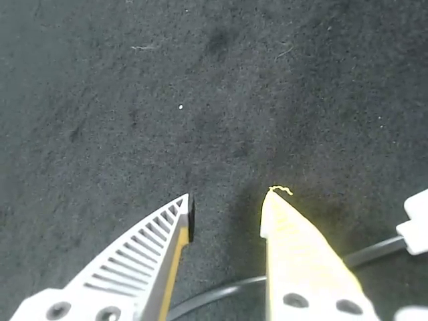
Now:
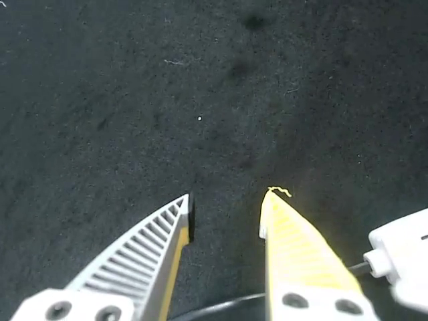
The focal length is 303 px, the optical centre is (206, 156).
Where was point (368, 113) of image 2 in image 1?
[384, 62]
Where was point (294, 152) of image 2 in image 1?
[298, 127]
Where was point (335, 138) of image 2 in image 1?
[346, 102]
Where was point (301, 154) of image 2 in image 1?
[307, 128]
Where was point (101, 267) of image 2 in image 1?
on the gripper
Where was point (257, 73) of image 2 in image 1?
[239, 41]
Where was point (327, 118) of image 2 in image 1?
[332, 79]
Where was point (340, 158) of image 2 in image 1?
[356, 125]
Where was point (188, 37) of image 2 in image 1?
[154, 15]
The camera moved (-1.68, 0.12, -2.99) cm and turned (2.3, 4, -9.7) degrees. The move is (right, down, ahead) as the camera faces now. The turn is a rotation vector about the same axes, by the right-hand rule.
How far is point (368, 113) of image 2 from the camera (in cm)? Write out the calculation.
Same point in image 1: (384, 62)
Lens distortion: small
With the camera's turn undone = (384, 62) rotated by (-2.3, -4, 9.7) degrees = (367, 106)
Parallax in y = 106 - 113 = -7 px, too small to triangulate
Depth: about 17.9 cm
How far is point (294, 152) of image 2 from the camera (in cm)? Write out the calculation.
Same point in image 1: (298, 127)
Lens distortion: small
With the camera's turn undone = (298, 127) rotated by (-2.3, -4, 9.7) degrees = (278, 153)
Parallax in x = 278 - 294 = -16 px
Pixels from centre = 278 - 206 = 72 px
Depth = (focal length * move right - pixels from centre * move ahead) / parallax = (303 * (-1.68) - 72 * (-2.99)) / (-16) = (-509.04 - (-215.28)) / (-16) = -293.76 / (-16) = 18.4 cm
